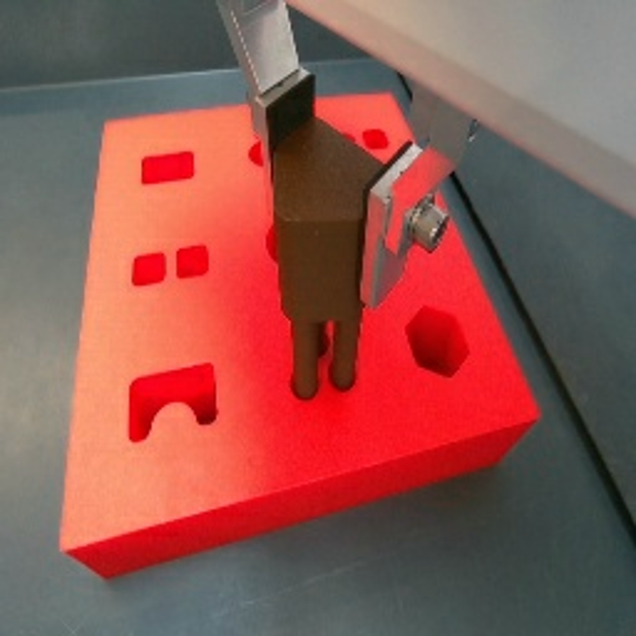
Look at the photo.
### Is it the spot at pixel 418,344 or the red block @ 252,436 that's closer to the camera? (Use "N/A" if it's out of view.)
the red block @ 252,436

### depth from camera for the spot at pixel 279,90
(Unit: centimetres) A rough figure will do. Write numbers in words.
thirteen centimetres

